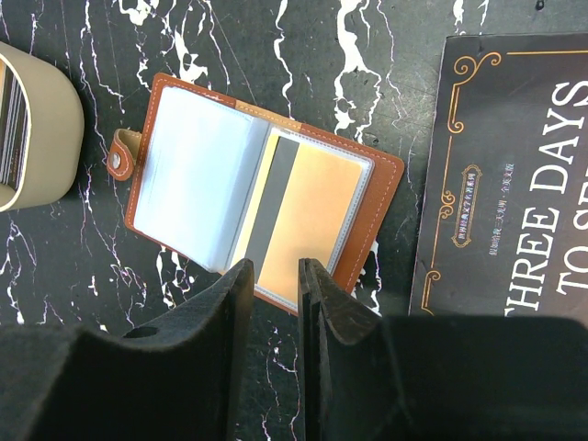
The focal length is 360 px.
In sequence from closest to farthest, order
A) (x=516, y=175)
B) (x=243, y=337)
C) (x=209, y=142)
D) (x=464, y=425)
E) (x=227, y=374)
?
(x=464, y=425), (x=227, y=374), (x=243, y=337), (x=516, y=175), (x=209, y=142)

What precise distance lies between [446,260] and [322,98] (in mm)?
105

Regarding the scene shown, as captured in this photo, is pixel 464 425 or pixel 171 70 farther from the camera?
pixel 171 70

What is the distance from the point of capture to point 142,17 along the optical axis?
218mm

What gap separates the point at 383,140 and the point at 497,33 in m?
0.067

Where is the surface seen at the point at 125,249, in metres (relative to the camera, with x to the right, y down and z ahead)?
(-0.120, 0.018, 0.256)

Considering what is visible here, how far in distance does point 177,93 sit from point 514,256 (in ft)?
0.646

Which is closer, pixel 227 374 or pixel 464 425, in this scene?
pixel 464 425

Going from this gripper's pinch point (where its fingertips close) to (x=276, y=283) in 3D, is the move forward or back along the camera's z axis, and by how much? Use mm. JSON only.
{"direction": "forward", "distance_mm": 56}

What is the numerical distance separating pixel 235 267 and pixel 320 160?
83mm

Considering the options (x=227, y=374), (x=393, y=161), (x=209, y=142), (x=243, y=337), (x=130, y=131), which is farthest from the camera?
(x=130, y=131)

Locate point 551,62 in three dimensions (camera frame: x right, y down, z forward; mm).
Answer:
(100, -62, 138)

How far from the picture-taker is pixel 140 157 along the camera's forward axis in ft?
0.747

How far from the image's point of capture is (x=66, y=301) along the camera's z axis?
287 mm

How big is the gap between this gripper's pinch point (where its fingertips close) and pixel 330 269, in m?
0.054

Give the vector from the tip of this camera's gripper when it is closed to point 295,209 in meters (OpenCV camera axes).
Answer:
(0.009, -0.025, 0.046)

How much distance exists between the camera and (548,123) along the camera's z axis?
14.7cm

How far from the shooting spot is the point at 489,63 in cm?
14.4

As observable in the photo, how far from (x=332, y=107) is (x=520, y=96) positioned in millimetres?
85

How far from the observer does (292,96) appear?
0.196 m

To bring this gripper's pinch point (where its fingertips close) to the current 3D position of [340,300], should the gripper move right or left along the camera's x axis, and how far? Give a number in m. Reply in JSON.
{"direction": "right", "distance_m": 0.020}

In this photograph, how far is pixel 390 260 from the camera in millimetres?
195

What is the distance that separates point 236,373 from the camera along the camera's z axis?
102 millimetres

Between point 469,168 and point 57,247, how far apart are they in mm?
293

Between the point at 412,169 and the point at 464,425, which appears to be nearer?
the point at 464,425

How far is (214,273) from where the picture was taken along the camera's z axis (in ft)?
0.768

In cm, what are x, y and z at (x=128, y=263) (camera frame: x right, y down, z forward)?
(-11.9, 2.8, 25.8)
